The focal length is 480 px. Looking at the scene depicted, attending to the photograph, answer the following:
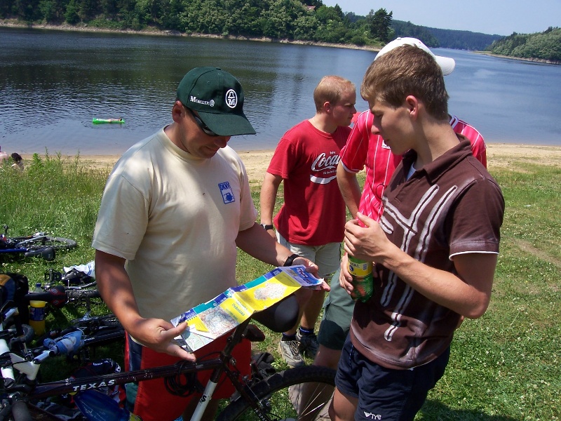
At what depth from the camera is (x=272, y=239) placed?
3033 millimetres

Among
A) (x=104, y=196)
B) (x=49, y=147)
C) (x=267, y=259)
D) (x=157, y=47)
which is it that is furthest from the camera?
(x=157, y=47)

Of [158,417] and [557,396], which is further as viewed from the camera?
[557,396]

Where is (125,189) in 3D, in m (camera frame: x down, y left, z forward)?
(-0.10, 0.72, 2.24)

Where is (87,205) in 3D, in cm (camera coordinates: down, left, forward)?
(-7, 286, 714)

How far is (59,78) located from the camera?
112 feet

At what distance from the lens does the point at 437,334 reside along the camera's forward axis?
2.15 meters

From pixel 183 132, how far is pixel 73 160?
1546 centimetres

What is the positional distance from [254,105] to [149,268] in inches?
1144

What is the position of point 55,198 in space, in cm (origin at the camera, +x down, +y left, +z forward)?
(-20, 375, 805)

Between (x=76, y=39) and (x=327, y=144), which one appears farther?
(x=76, y=39)

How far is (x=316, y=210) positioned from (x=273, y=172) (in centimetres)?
50

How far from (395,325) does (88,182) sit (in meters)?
8.71

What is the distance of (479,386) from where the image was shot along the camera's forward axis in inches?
156

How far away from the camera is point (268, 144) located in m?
22.0

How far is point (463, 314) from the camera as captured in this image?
6.65ft

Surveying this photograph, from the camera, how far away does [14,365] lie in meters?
2.11

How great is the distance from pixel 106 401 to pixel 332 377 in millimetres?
1395

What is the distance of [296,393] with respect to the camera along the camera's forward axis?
2.90 meters

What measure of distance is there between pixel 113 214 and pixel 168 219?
0.87 ft

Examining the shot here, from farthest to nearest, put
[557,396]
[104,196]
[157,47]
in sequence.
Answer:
[157,47]
[557,396]
[104,196]

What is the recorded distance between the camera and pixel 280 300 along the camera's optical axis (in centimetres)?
234
